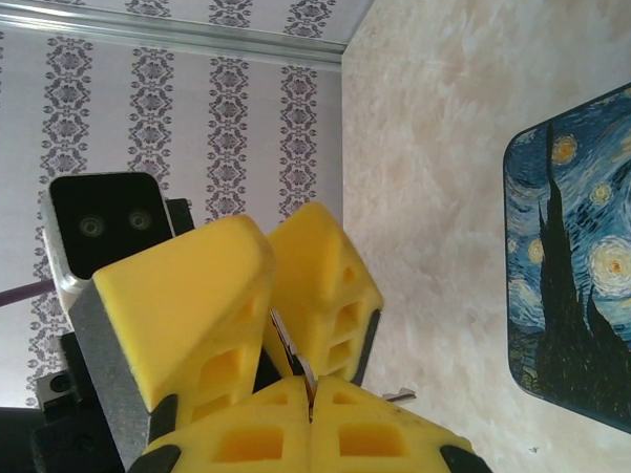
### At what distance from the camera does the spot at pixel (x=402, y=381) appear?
48.7 centimeters

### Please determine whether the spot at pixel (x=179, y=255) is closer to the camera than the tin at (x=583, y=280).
yes

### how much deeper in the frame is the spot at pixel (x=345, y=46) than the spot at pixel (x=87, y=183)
63.3 centimeters

